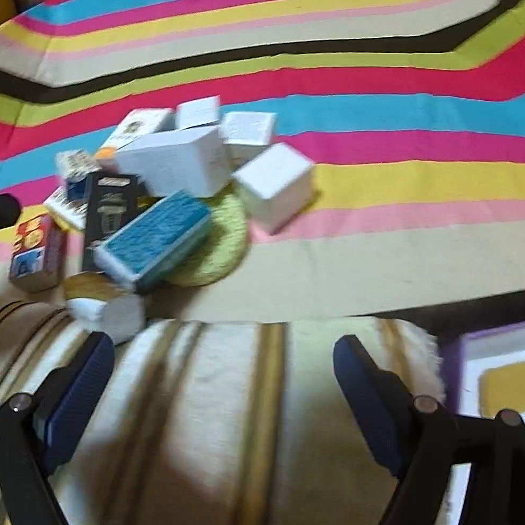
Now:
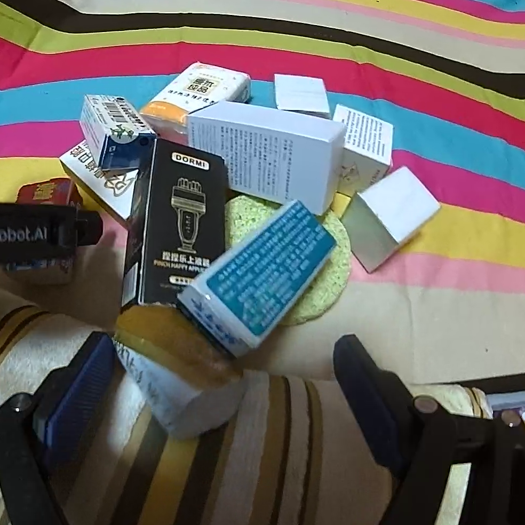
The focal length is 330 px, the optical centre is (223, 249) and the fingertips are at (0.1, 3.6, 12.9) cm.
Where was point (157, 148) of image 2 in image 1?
[91, 179]
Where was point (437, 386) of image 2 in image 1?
[343, 318]
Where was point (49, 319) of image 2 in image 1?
[27, 307]
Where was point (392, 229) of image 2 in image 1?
[261, 192]
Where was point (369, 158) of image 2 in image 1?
[250, 145]
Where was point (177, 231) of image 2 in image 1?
[101, 227]
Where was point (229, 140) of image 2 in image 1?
[140, 161]
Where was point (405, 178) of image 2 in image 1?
[279, 152]
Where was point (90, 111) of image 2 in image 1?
[58, 164]
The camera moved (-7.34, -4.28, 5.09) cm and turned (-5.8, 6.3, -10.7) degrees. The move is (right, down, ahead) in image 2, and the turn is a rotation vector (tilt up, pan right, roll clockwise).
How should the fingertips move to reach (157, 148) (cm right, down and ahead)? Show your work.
In image 1: (91, 179)
Lens distortion: too large to triangulate
Depth ≈ 15.1 cm
Right of the camera ≈ -3.2 cm
Down from the camera ≈ -4.8 cm
From the fingertips = (right, down, depth) − fingertips = (-3.2, -4.8, 15.1) − (0.1, 3.6, 12.9) = (-3.3, -8.4, 2.2) cm
Would closing now pinch that exact spot? no
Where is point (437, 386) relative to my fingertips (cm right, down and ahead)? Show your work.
In image 1: (343, 318)
Lens distortion: too large to triangulate
Depth ≈ 14.1 cm
Right of the camera ≈ 11.7 cm
Down from the camera ≈ 7.5 cm
From the fingertips = (right, down, depth) − fingertips = (11.7, 7.5, 14.1) − (0.1, 3.6, 12.9) = (11.6, 3.9, 1.2) cm
Would closing now pinch that exact spot? no
